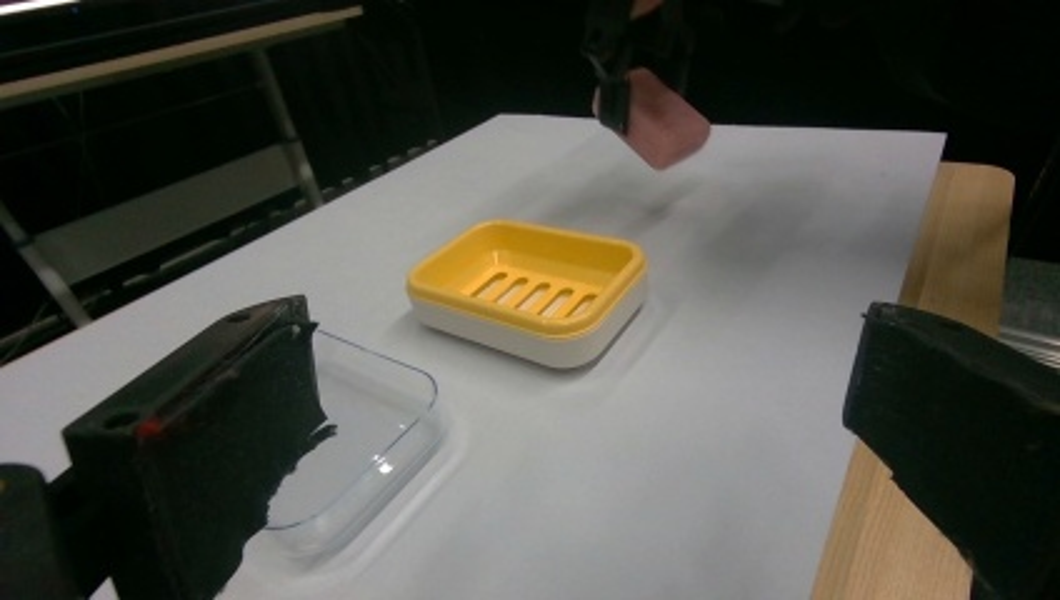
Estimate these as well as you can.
(1) Teleop here, how wide is the dish so I can set the jaws (centimeters)? Reply in plain English.
Solution: I'd estimate 13.6 cm.
(2) What's nearer the camera in this picture, the bar or the dish? Reply in plain English.
Solution: The dish.
